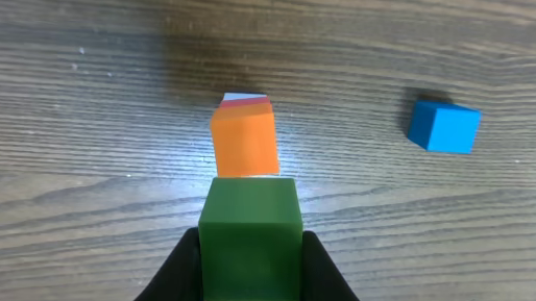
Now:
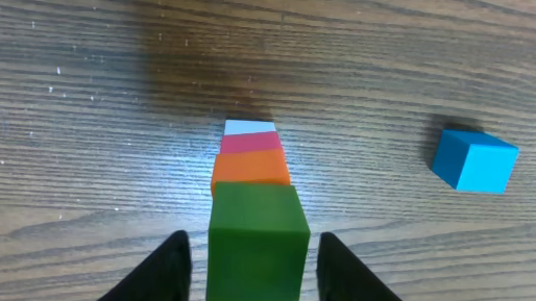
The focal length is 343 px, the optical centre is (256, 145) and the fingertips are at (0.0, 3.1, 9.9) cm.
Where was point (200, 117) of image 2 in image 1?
[202, 90]
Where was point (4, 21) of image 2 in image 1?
[39, 9]
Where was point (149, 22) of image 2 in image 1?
[159, 8]
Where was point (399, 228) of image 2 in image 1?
[383, 194]
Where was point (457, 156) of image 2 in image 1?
[430, 125]
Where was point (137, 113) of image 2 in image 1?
[148, 87]
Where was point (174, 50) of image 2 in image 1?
[180, 32]
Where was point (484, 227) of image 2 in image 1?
[459, 193]
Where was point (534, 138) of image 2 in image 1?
[498, 108]
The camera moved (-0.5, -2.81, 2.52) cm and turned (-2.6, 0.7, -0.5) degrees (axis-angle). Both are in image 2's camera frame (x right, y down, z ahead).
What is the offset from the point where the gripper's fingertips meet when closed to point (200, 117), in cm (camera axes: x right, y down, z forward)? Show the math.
Same point in image 1: (202, 90)
Lens distortion: small
With the camera's turn undone = (202, 90) rotated by (2.6, -0.7, 0.5) degrees = (198, 73)
Parallax in y = 73 - 117 = -44 px
Pixels from centre = 73 - 145 = -72 px
Depth = (focal length · move down - pixels from centre · move ahead) / parallax = (343 · (-2.81) - (-72) · 2.52) / (-44) = (-963.83 - (-181.44)) / (-44) = -782.39 / (-44) = 17.8 cm
Right of the camera = (x - centre x) · depth / focal length = (200 - 256) · 17.8 / 343 = -2.9 cm
Down from the camera = (y - centre y) · depth / focal length = (117 - 145) · 17.8 / 343 = -1.5 cm
Offset = (right, down, depth) - fingertips = (-2.9, -1.5, 17.8) - (0.0, 3.1, 9.9) = (-2.9, -4.6, 7.9) cm
Between the fingers? no
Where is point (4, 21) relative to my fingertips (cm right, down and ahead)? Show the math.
Same point in image 1: (39, 9)
Lens distortion: small
With the camera's turn undone = (39, 9) rotated by (2.6, -0.7, 0.5) degrees = (30, -13)
Parallax in y = -13 - 21 = -34 px
Pixels from centre = -13 - 145 = -158 px
Depth = (focal length · move down - pixels from centre · move ahead) / parallax = (343 · (-2.81) - (-158) · 2.52) / (-34) = (-963.83 - (-398.16)) / (-34) = -565.67 / (-34) = 16.6 cm
Right of the camera = (x - centre x) · depth / focal length = (4 - 256) · 16.6 / 343 = -12.2 cm
Down from the camera = (y - centre y) · depth / focal length = (21 - 145) · 16.6 / 343 = -6.0 cm
Offset = (right, down, depth) - fingertips = (-12.2, -6.0, 16.6) - (0.0, 3.1, 9.9) = (-12.2, -9.1, 6.7) cm
Between the fingers? no
